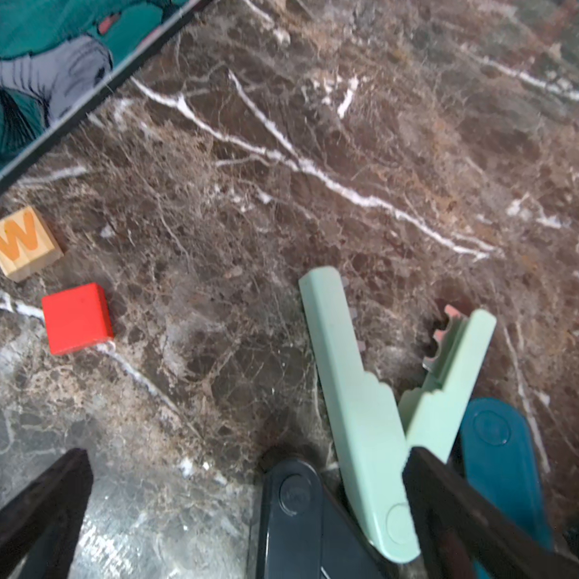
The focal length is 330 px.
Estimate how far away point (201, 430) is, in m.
0.184
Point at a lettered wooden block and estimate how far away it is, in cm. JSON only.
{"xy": [20, 240], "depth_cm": 18.4}
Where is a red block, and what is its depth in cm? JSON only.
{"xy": [77, 320], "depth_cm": 17.6}
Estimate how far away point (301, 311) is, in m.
0.207
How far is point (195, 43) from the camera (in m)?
0.250
